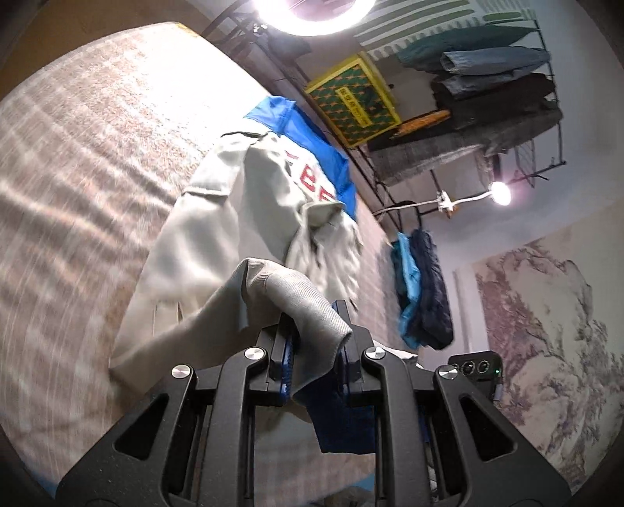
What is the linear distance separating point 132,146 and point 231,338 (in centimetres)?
21.2

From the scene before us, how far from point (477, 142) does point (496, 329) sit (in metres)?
0.990

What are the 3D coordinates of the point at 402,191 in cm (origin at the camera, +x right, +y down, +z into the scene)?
(58.7, -35.1, 147.8)

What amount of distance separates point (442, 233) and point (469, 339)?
81.5 cm

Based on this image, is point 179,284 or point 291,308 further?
point 179,284

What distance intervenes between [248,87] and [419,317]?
2.141ft

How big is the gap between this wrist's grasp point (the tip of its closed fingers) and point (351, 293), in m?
0.256

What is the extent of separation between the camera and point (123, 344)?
0.123 m

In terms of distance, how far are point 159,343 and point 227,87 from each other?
15.57 inches

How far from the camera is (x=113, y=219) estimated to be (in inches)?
5.88

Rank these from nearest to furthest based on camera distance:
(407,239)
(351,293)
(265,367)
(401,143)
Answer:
(265,367)
(351,293)
(407,239)
(401,143)

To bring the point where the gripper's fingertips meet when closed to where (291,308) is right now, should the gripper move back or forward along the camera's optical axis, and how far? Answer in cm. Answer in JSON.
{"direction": "back", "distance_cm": 3.4}

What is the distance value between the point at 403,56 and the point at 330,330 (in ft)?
2.722

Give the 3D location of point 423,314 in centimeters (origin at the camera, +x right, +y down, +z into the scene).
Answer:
(28.1, 17.7, 54.8)

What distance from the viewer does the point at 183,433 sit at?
0.148ft

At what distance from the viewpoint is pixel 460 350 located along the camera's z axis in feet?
3.534

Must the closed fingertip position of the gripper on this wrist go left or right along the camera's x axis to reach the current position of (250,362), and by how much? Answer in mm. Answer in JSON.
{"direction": "left", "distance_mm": 22}

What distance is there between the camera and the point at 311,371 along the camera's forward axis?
3.52 inches

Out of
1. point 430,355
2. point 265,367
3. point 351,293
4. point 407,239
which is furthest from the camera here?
point 430,355

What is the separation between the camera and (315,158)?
455mm

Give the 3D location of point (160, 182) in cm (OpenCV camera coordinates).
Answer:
(-14.9, -6.1, 19.7)

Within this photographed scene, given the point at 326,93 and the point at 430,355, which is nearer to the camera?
the point at 326,93

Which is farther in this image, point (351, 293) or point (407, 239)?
point (407, 239)

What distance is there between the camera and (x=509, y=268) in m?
1.121

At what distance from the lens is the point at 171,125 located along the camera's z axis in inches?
8.86

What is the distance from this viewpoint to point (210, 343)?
122 mm

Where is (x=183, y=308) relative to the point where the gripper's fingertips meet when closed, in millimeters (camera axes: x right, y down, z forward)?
(-96, 12, 26)
